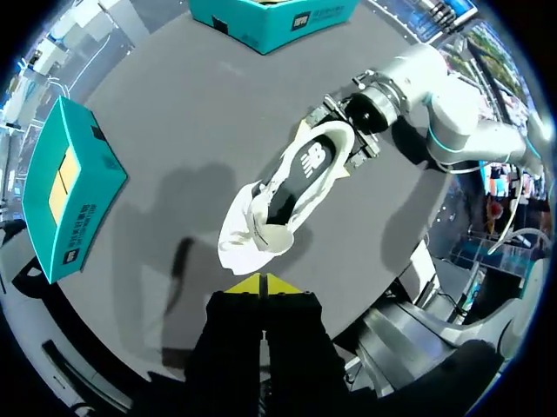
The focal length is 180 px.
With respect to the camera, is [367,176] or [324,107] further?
[367,176]

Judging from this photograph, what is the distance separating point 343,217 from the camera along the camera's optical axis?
348 mm

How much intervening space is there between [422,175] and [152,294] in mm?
730

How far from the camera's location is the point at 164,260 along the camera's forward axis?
31.9 cm

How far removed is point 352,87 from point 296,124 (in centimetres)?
18.7

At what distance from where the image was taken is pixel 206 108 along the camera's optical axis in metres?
0.308

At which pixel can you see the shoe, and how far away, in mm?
(287,186), 295 mm

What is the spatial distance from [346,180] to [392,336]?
61.4cm

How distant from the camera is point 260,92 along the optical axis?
31.6 cm

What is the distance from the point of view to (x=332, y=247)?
350mm

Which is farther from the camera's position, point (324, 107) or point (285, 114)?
point (285, 114)

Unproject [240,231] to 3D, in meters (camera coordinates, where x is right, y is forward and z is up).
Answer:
(-0.047, 0.271, -0.035)

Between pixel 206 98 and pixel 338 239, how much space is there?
1.280 ft

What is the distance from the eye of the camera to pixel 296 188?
296 mm

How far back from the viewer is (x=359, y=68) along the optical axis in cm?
33.0

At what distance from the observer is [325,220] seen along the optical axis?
0.345 metres

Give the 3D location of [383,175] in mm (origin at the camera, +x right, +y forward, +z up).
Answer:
(247, 352, 73)

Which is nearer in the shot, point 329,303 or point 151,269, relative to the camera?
point 151,269
